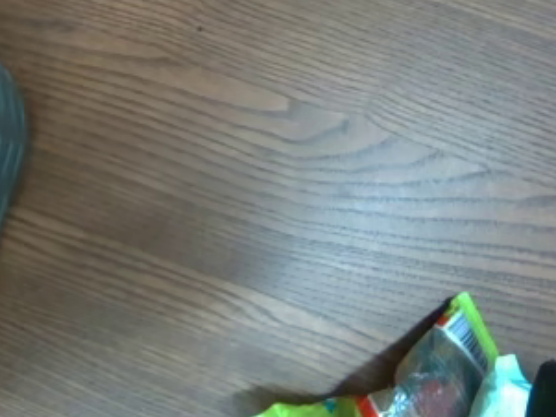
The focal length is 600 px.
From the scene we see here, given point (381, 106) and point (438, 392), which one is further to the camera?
point (381, 106)

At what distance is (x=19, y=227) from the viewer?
373 mm

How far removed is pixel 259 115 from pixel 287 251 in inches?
3.51

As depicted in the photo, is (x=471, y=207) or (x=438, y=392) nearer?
(x=438, y=392)

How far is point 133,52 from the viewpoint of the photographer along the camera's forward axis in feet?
1.238

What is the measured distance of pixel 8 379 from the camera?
0.375 metres

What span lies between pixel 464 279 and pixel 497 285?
21 millimetres

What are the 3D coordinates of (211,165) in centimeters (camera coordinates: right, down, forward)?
(-4.3, -2.8, 38.3)

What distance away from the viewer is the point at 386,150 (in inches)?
15.43

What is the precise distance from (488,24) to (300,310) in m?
0.219

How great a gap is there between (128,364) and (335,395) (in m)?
0.133

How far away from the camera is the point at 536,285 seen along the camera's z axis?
0.401 m

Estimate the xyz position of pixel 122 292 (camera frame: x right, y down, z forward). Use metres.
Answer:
(-0.100, 0.054, 0.380)

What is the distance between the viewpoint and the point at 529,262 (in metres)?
0.401

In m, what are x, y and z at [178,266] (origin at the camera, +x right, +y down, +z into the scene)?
(-0.065, 0.037, 0.382)

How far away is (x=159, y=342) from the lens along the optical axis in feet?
1.254

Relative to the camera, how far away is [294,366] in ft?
1.278

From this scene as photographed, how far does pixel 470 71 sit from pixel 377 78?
0.059m

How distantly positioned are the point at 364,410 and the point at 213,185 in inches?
6.32

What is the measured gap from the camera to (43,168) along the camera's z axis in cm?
37.4

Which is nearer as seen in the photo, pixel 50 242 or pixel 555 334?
pixel 50 242
